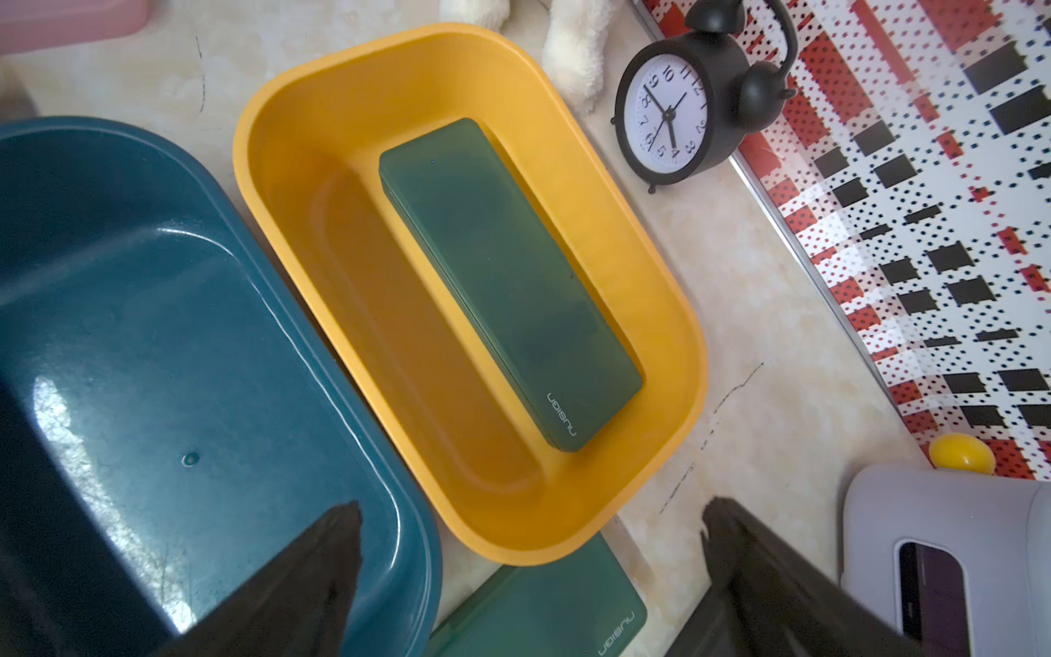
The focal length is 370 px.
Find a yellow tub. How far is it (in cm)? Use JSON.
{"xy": [523, 498], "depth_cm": 20.9}
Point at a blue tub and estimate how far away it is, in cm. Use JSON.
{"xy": [206, 430], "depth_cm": 18.5}
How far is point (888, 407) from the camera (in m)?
0.343
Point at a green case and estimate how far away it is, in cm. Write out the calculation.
Position in the image: (454, 192)
Endpoints: (418, 137), (605, 424)
Apparent size = sqrt((605 - 418)^2 + (424 - 137)^2) = 343 px
Physical size ≈ 19.8 cm
Distance from the camera = focal length * physical size / apparent size = 370 * 19.8 / 343 = 21.4 cm
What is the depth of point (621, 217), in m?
0.216
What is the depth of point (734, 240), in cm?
32.7
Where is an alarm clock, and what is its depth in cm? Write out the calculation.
Position in the image: (695, 99)
Endpoints: (669, 38), (745, 135)
Apparent size = sqrt((745 - 669)^2 + (135 - 38)^2) = 123 px
Physical size ≈ 7.7 cm
Distance from the camera = focal length * physical size / apparent size = 370 * 7.7 / 123 = 23.2 cm
